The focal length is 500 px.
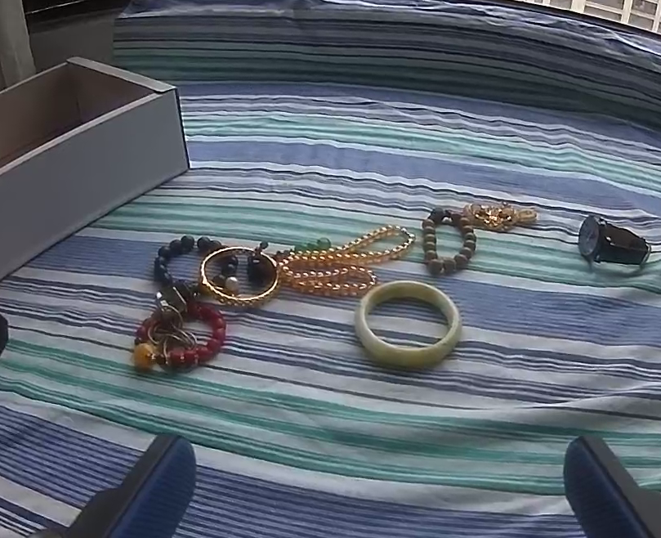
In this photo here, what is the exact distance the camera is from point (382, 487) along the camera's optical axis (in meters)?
0.275

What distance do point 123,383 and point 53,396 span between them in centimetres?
5.9

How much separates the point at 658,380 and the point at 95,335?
442 millimetres

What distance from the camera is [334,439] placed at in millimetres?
301

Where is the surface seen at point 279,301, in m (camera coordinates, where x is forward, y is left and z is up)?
(0.396, 0.041, -0.025)

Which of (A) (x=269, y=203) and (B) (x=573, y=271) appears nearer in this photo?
(B) (x=573, y=271)

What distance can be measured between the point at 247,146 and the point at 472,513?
0.482 metres

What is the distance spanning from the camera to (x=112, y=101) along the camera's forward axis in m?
0.585

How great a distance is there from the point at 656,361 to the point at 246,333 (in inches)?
12.69

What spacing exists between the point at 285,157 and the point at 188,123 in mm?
188

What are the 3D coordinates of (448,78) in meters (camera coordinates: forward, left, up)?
(0.719, -0.176, 0.295)

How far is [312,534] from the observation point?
0.834 ft

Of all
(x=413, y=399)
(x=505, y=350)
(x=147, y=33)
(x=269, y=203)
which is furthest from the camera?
(x=147, y=33)

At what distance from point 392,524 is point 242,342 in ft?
0.564

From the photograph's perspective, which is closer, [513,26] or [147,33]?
[513,26]

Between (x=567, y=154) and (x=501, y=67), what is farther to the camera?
(x=501, y=67)

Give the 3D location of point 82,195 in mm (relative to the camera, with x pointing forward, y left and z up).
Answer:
(467, 255, 76)

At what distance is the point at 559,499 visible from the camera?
0.258 m

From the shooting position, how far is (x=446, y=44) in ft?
2.281

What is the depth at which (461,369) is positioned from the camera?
13.37 inches

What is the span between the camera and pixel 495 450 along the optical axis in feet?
0.945

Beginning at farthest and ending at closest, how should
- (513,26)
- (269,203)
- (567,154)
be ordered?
1. (513,26)
2. (567,154)
3. (269,203)

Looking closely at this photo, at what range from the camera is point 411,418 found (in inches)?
12.21
